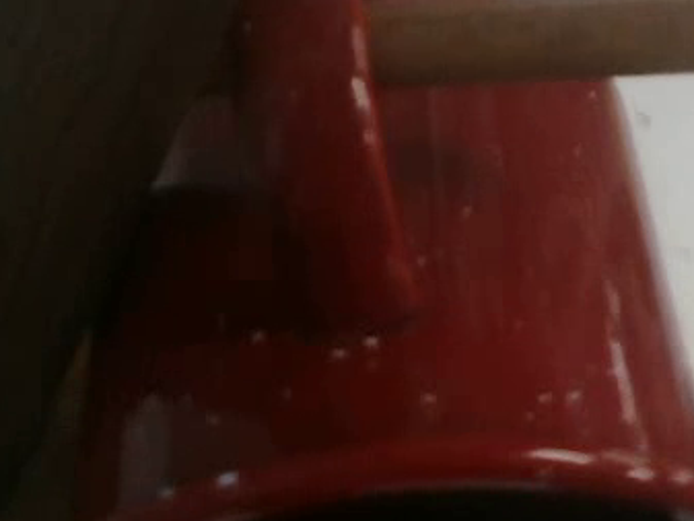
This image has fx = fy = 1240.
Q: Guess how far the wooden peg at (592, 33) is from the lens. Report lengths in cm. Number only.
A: 12.8
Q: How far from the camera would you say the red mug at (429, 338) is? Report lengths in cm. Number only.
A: 12.9
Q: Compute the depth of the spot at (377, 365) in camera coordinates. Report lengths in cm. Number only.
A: 12.7
